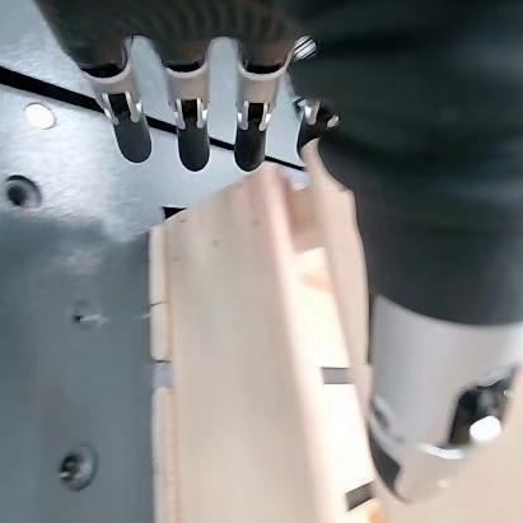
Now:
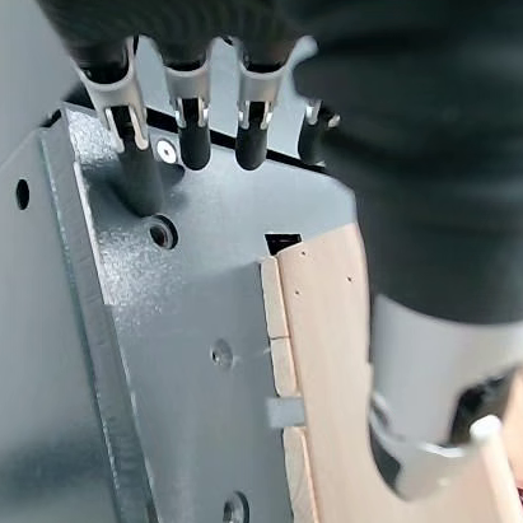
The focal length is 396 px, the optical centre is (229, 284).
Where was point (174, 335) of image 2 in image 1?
[24, 291]
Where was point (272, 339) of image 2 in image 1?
[153, 304]
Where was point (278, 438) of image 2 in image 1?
[146, 399]
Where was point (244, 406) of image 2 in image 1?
[108, 366]
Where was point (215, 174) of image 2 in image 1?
[97, 141]
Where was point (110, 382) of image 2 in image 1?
out of view
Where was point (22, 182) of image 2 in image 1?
out of view
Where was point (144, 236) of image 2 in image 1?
out of view
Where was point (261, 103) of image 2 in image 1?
on the gripper
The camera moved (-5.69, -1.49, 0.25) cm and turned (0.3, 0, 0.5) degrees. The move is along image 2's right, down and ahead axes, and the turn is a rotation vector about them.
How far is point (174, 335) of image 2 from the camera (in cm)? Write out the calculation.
Same point in image 1: (24, 291)
Lens distortion: small
Without the rotation = (24, 291) rotated by (-0.3, 0, -0.5) degrees = (24, 295)
Disparity in x = 24 − 174 = -150 px
Pixels from centre = 24 − 229 = -205 px
Depth = (focal length × move right − pixels from centre × move ahead) ÷ disparity = (396 × (-5.69) − (-205) × 0.25) ÷ (-150) = (-2253.24 − (-51.25)) ÷ (-150) = -2201.99 ÷ (-150) = 14.7 cm
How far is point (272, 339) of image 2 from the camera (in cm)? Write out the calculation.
Same point in image 1: (153, 304)
Lens distortion: small
Without the rotation = (153, 304) rotated by (-0.3, 0, -0.5) degrees = (153, 307)
Disparity in x = 153 − 272 = -119 px
Pixels from centre = 153 − 229 = -76 px
Depth = (focal length × move right − pixels from centre × move ahead) ÷ disparity = (396 × (-5.69) − (-76) × 0.25) ÷ (-119) = (-2253.24 − (-19)) ÷ (-119) = -2234.24 ÷ (-119) = 18.8 cm
